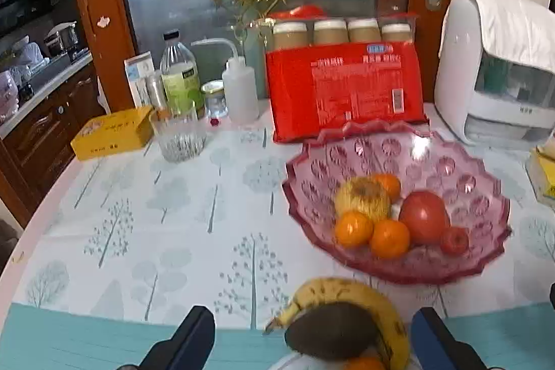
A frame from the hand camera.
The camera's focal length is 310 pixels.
To slide the plate near [421, 158] away from the centre of the photo, which side of it should I push, right or left?
1. right 2. left
2.
In which direction, right or left, would the orange near [390, 236] travel across the frame if it were taken away from the middle?
1. left 2. right
2.
